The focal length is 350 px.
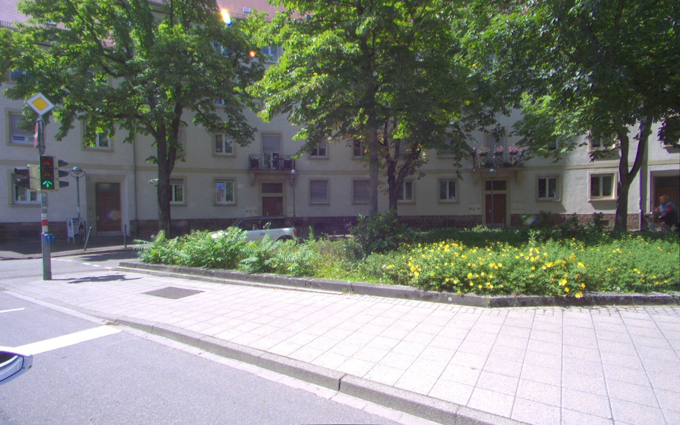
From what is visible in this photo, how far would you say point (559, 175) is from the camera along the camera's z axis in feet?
74.3

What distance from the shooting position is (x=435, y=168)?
79.3 feet

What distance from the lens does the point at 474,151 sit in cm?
2027

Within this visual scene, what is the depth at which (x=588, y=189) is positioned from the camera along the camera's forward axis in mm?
22127

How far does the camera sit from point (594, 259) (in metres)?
5.35

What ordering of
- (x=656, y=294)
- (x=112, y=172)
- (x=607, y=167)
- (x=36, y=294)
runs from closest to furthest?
(x=656, y=294)
(x=36, y=294)
(x=112, y=172)
(x=607, y=167)

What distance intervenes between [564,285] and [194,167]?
2134 centimetres

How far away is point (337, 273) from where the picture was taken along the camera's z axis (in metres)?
7.30

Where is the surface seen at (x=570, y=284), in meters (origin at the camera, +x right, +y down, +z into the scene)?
(3.17, 0.87, 4.78)

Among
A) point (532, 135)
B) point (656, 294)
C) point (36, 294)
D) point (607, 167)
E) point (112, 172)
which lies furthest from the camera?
point (607, 167)

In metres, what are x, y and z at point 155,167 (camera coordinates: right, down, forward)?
(-11.15, -2.97, 20.94)

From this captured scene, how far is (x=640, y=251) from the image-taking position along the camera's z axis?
5910 millimetres

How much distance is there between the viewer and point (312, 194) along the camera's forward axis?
24.1 m

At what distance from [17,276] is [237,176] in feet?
46.8

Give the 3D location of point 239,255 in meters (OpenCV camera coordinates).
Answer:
(-2.38, 0.83, 8.18)

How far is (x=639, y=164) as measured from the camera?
1821 centimetres

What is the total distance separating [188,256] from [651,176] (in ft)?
85.0

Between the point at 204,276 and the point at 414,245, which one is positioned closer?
the point at 414,245

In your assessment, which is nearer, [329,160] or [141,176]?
[141,176]

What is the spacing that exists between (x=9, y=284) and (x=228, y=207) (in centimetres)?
1448

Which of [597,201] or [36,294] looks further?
[597,201]

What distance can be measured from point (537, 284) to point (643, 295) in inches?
53.6

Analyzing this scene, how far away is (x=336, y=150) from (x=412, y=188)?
5.91 metres
